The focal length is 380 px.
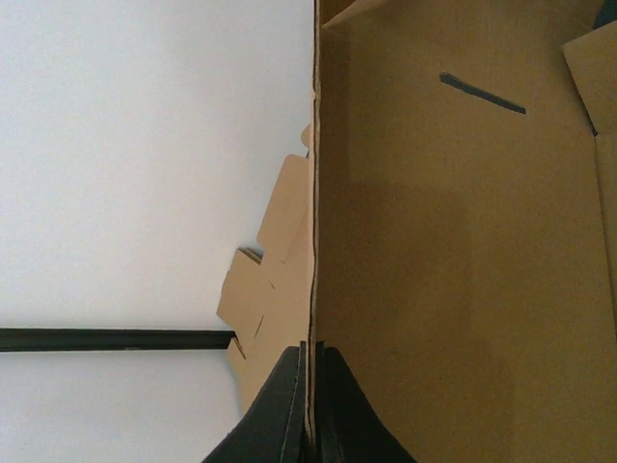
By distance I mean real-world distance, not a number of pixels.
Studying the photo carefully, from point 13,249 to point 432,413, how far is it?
2.212 feet

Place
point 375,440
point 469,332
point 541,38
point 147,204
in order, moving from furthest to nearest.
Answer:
1. point 147,204
2. point 541,38
3. point 469,332
4. point 375,440

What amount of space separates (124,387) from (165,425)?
104 mm

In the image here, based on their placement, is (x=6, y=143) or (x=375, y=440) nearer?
(x=375, y=440)

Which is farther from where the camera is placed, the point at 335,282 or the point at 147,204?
the point at 147,204

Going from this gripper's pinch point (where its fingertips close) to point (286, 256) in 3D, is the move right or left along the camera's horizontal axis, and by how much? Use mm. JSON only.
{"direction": "left", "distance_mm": 37}

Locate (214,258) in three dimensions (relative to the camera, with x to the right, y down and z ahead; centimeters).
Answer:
(-18.0, 4.5, 71.5)

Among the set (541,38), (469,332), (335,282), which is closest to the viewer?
(335,282)

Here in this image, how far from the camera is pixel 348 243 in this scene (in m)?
0.149

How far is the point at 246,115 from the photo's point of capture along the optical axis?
585 millimetres

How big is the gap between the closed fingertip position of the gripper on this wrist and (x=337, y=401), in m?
0.033

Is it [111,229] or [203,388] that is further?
[203,388]

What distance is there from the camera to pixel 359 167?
0.514ft

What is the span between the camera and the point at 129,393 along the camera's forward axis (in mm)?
672

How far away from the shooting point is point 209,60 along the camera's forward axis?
1.727ft

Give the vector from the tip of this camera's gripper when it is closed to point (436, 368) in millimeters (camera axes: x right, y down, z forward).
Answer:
(52, 23, 62)

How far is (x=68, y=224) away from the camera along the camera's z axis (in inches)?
23.36

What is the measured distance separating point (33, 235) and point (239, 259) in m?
0.329

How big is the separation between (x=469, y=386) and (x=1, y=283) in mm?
727

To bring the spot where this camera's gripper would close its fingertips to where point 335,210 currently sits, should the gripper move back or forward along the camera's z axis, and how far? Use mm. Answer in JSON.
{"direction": "forward", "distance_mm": 51}

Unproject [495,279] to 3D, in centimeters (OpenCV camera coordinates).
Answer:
(8.9, 2.2, 18.2)

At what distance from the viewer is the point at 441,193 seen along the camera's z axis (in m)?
0.174

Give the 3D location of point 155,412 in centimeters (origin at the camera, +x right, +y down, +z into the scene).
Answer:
(-27.1, 31.3, 66.1)

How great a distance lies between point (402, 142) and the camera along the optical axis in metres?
0.169

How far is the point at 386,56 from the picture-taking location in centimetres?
17.1

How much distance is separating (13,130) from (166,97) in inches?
7.94

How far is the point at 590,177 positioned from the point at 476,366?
5.78 inches
